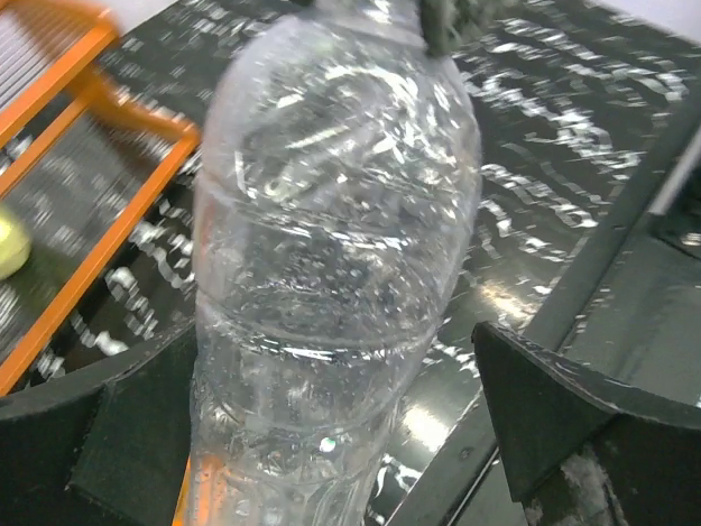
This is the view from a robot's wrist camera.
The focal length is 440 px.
- the surface at [670, 494] depth value: 6.2 centimeters
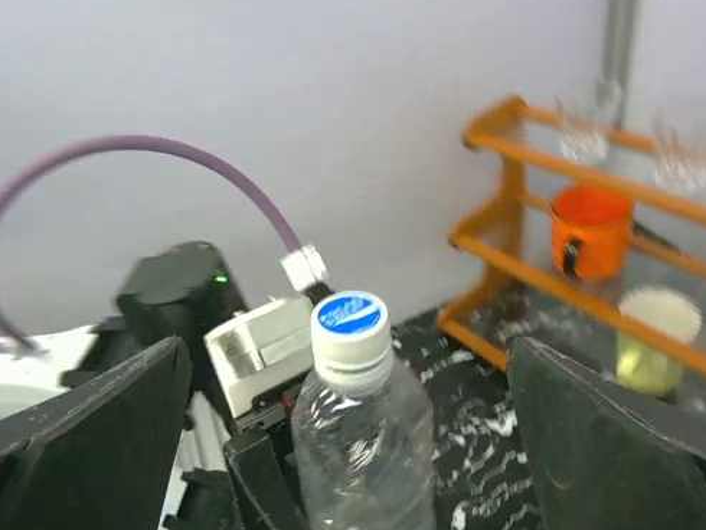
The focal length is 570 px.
- the surface at [115, 15] depth value: 58.2 centimeters
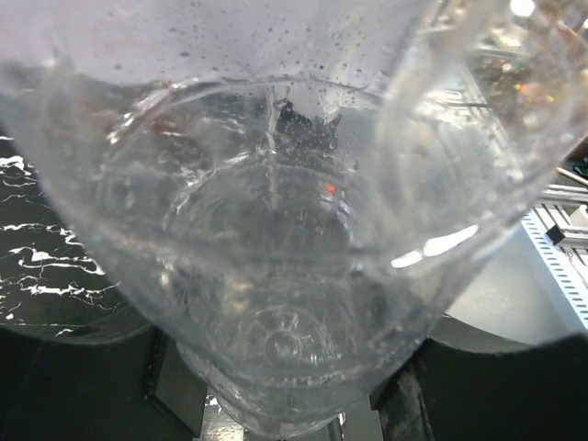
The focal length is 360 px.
- the surface at [537, 302] depth value: 56.0 centimeters
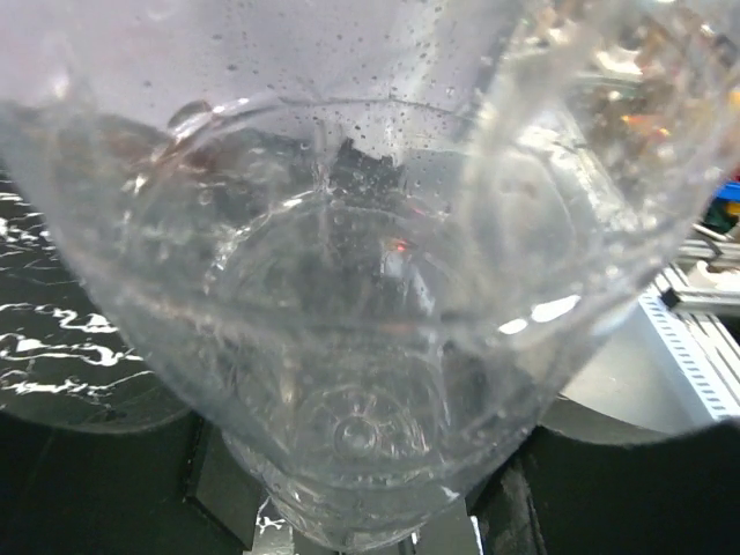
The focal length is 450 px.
- the surface at [630, 339] depth value: 61.6 centimeters
